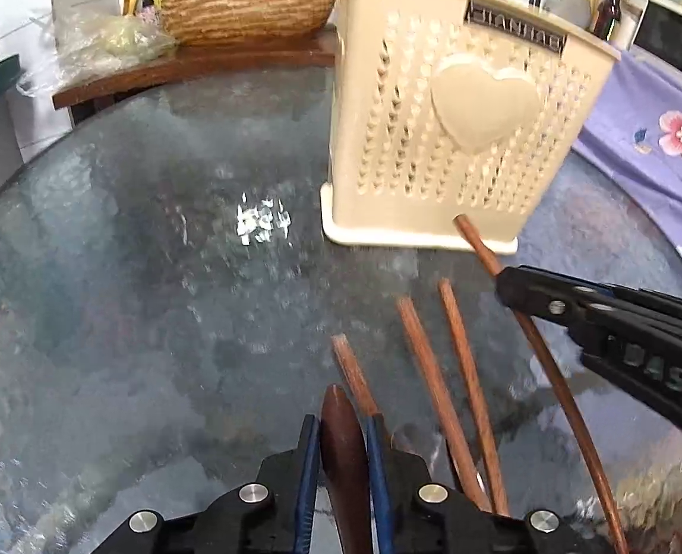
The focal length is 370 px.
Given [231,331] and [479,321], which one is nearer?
[231,331]

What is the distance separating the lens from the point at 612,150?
0.56m

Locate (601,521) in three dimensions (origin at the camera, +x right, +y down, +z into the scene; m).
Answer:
(0.130, 0.114, 0.114)

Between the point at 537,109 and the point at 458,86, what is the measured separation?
0.05 meters

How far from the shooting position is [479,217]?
0.688 feet

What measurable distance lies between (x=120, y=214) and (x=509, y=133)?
9.87 inches

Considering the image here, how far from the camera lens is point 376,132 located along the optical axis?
0.544 feet

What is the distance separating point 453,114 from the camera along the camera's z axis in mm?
157

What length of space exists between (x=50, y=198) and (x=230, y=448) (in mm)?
277

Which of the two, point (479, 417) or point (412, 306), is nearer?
point (479, 417)

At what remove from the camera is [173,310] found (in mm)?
174

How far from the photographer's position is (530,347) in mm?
183

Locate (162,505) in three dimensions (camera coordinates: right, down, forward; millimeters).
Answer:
(-72, 87, 110)

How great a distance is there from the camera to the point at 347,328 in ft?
0.58

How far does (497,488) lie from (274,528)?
0.11 meters

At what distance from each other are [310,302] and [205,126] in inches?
9.82

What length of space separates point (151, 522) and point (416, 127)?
0.595ft

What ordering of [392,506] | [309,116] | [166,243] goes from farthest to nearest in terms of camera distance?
[309,116]
[166,243]
[392,506]

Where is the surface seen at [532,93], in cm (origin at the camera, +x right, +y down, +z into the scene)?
(9.2, -9.4, 14.5)

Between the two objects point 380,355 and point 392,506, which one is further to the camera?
point 380,355

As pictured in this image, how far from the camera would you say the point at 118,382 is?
0.14m

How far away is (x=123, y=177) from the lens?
0.847 ft

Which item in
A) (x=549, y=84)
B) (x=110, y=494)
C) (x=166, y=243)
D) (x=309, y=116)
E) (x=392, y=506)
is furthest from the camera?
(x=309, y=116)
